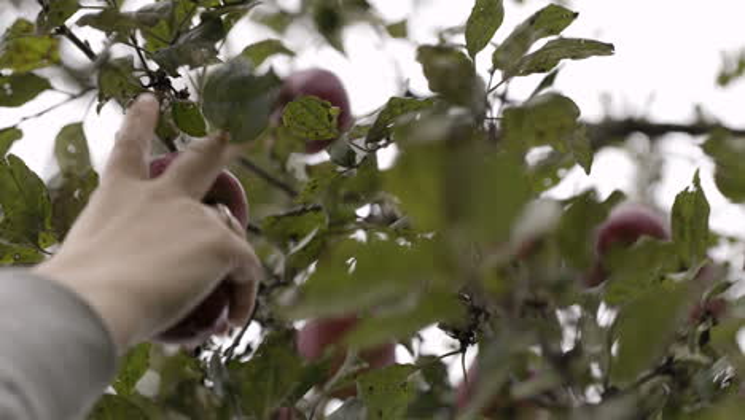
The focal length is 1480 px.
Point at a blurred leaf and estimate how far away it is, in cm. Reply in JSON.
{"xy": [363, 277], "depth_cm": 48.9}
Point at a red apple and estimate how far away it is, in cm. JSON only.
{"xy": [222, 293], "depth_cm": 67.5}
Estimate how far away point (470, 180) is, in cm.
47.4
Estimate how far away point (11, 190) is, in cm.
84.8
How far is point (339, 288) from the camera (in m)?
0.490
